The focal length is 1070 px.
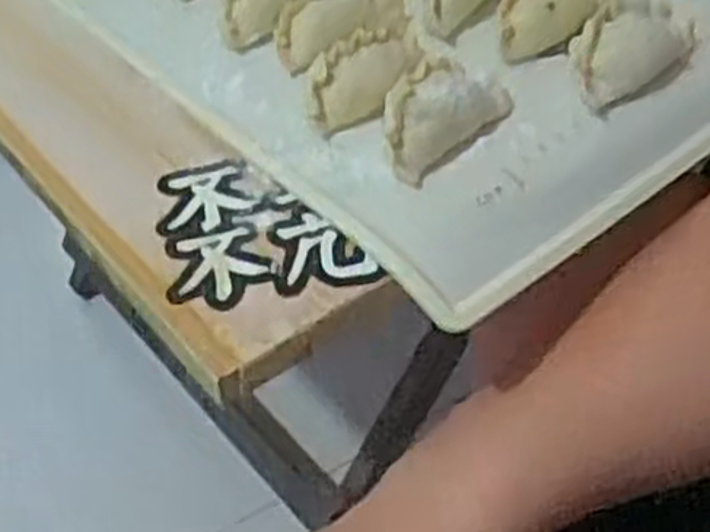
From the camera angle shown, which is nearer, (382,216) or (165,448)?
(382,216)

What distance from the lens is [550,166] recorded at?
1.329 ft

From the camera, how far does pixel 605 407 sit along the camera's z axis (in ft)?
1.255

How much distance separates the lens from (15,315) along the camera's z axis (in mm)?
917

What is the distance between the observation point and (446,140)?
40.1 cm

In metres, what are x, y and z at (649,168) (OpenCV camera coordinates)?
(0.108, -0.035, 0.410)

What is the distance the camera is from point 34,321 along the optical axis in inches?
36.27

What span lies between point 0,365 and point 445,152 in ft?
2.122

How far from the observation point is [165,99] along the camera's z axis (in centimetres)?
43.8

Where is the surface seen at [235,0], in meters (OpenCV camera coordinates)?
(-0.050, -0.108, 0.453)

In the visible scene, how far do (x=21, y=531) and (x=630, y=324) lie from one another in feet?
2.431

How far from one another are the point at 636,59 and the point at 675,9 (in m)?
0.035

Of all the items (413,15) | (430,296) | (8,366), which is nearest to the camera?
(430,296)

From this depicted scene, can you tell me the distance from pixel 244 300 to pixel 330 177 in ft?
0.217

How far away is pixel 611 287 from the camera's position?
403 mm

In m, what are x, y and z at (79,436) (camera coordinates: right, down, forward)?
(-0.254, 0.157, 0.967)

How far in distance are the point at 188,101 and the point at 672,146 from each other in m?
0.187

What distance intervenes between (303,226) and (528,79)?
0.381ft

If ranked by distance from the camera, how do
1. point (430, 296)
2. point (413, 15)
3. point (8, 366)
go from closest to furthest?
point (430, 296) → point (413, 15) → point (8, 366)

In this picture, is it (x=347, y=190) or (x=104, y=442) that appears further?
(x=104, y=442)

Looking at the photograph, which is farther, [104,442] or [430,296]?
[104,442]

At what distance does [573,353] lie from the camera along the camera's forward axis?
1.274 feet

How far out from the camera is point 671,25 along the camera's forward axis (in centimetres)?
44.1
